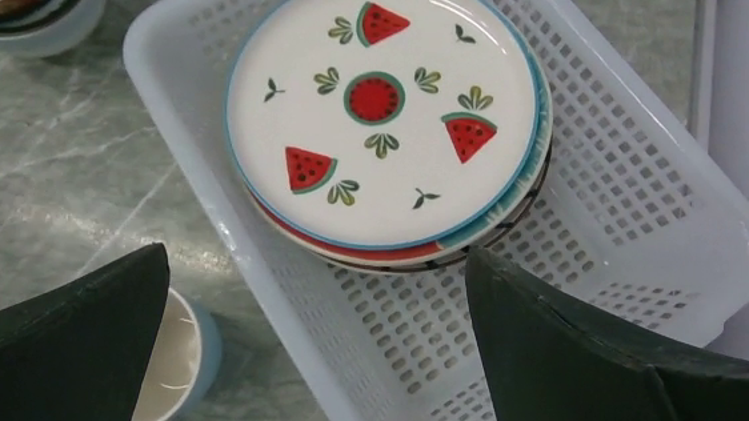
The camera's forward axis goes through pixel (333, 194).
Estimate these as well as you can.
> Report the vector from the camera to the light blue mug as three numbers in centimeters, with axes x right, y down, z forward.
-7.1, 8.5, 27.9
